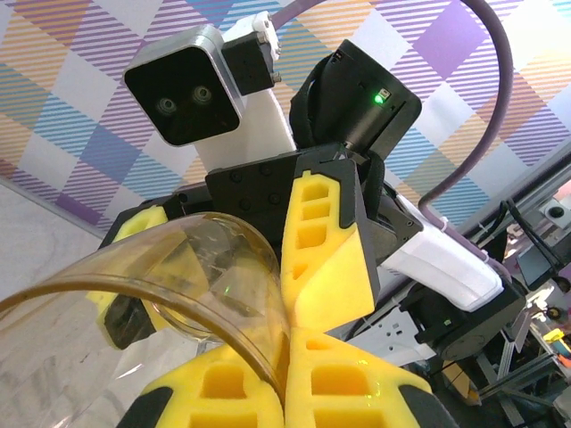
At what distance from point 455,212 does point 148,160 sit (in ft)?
2.08

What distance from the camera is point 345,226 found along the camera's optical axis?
0.11 meters

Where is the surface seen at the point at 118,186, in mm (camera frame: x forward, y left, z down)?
(697, 324, -57)

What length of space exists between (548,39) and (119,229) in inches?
28.01

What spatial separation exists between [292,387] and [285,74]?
1.958 feet

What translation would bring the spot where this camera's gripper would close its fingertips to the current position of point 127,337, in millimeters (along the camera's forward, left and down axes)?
(29, 55, 8)

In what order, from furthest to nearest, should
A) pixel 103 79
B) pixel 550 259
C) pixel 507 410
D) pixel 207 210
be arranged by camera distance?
pixel 507 410 → pixel 103 79 → pixel 550 259 → pixel 207 210

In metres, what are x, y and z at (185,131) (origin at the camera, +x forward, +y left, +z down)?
(0.161, 0.044, -0.039)

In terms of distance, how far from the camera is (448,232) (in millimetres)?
345

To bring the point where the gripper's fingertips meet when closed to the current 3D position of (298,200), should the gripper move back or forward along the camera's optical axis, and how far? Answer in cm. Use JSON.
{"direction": "forward", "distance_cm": 4.1}

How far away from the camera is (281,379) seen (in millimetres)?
65

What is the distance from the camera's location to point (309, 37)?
1.849 ft

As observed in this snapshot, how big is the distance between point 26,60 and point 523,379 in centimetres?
362.8

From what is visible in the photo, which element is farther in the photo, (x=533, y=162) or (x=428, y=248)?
(x=533, y=162)

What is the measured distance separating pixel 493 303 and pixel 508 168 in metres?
0.42

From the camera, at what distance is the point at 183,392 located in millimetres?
60

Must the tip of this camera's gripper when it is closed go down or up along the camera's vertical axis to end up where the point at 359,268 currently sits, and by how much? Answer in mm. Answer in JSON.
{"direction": "up", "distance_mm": 18}

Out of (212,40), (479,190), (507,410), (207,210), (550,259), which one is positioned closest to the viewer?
(212,40)

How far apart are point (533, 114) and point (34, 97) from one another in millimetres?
892

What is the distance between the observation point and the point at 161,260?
7.8 cm

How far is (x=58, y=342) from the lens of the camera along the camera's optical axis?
0.308 ft

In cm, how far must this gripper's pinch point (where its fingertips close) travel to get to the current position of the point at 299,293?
1.5

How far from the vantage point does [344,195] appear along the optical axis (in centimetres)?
12.8

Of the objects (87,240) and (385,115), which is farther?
(87,240)

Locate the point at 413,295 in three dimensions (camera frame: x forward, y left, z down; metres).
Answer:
(0.443, -0.169, 0.102)

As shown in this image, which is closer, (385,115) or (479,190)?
(385,115)

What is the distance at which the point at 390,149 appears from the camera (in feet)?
0.80
